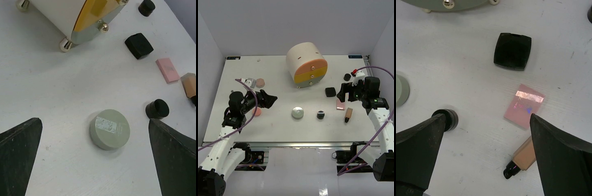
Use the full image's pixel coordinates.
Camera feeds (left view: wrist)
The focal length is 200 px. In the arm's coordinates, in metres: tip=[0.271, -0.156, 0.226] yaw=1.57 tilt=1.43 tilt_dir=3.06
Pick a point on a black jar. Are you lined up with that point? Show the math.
Black jar: at (157, 109)
Where the gripper would land if lowered vertically: (38, 170)
Offset right in the image ≈ 0.231 m
Offset up in the image ≈ 0.145 m
Image right, in the arm's axes = (cos(yaw), sin(yaw)) = (cos(1.57), sin(1.57)) = (0.001, 1.000)
Image up, in the arm's axes = (-sin(yaw), cos(yaw)) = (-1.000, 0.001)
Move = offset right × image right + offset up × image up = 0.231 × (0.001, 1.000) + 0.145 × (-1.000, 0.001) = (-0.145, 0.231) m
New position = tip + move = (0.271, -0.156) + (-0.145, 0.231) = (0.126, 0.075) m
Distance to move = √((-0.145)² + 0.231²) = 0.273 m
Lined up (within 0.02 m)? 0.273 ≥ 0.02, so no
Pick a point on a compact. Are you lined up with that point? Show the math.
Compact: at (109, 129)
Where the gripper would land if lowered vertically: (38, 170)
Offset right in the image ≈ 0.112 m
Offset up in the image ≈ 0.078 m
Image right, in the arm's axes = (cos(yaw), sin(yaw)) = (cos(1.57), sin(1.57)) = (0.001, 1.000)
Image up, in the arm's axes = (-sin(yaw), cos(yaw)) = (-1.000, 0.001)
Move = offset right × image right + offset up × image up = 0.112 × (0.001, 1.000) + 0.078 × (-1.000, 0.001) = (-0.078, 0.112) m
New position = tip + move = (0.271, -0.156) + (-0.078, 0.112) = (0.193, -0.044) m
Distance to move = √((-0.078)² + 0.112²) = 0.136 m
Lined up (within 0.02 m)? 0.136 ≥ 0.02, so no
